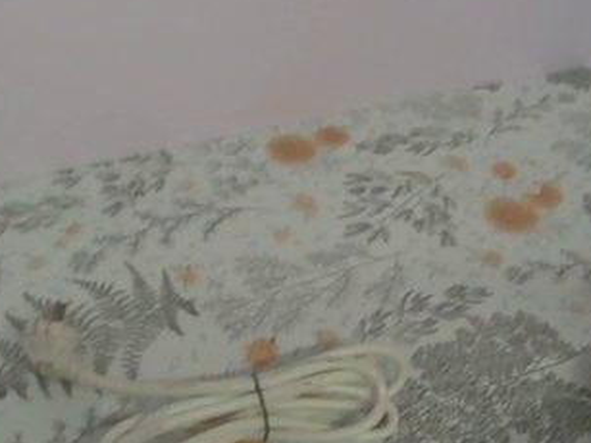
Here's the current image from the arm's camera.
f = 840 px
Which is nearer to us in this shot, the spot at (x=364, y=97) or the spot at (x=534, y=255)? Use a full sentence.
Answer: Looking at the spot at (x=364, y=97) and the spot at (x=534, y=255), the camera sits closer to the spot at (x=534, y=255).
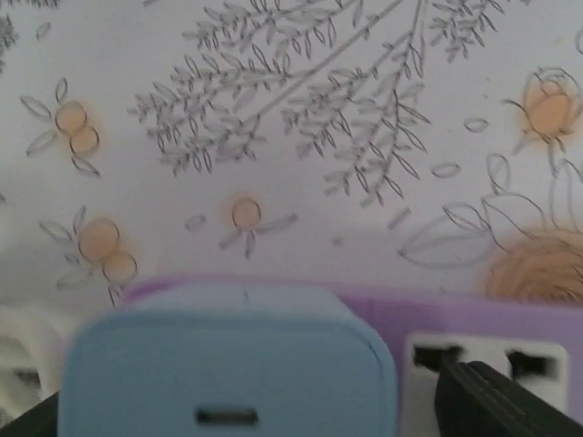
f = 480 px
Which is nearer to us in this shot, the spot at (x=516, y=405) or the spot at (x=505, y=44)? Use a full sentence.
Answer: Looking at the spot at (x=516, y=405) and the spot at (x=505, y=44), the camera sits closer to the spot at (x=516, y=405).
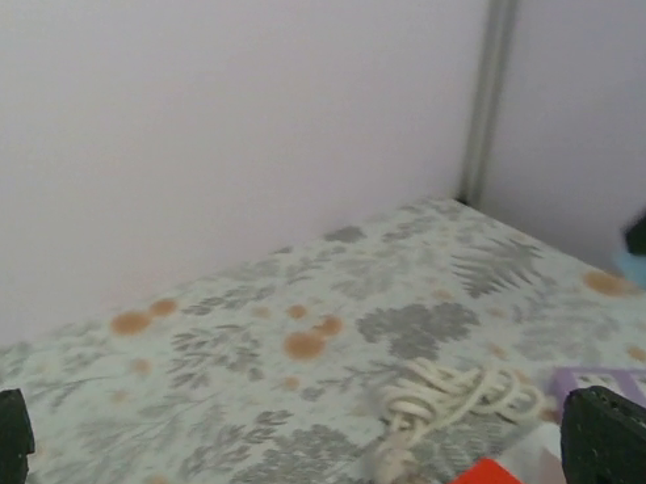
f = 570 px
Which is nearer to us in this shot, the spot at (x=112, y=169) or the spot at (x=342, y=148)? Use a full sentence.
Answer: Looking at the spot at (x=112, y=169) and the spot at (x=342, y=148), the camera sits closer to the spot at (x=112, y=169).
